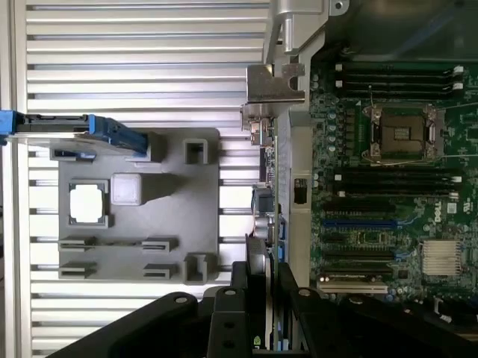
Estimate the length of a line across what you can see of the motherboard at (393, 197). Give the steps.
True span: about 30.6 cm
Edge pixels: (393, 63), (393, 302)
Span in pixels = 302 - 63 = 239 px
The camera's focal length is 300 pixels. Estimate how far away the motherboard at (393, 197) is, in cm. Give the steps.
Depth = focal length * true span / span in pixels = 300 * 30.6 / 239 = 38.4 cm
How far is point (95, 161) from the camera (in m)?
0.402
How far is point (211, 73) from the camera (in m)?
0.402
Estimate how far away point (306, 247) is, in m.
0.229
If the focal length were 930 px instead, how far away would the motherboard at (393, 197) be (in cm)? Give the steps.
Depth = focal length * true span / span in pixels = 930 * 30.6 / 239 = 119.1 cm
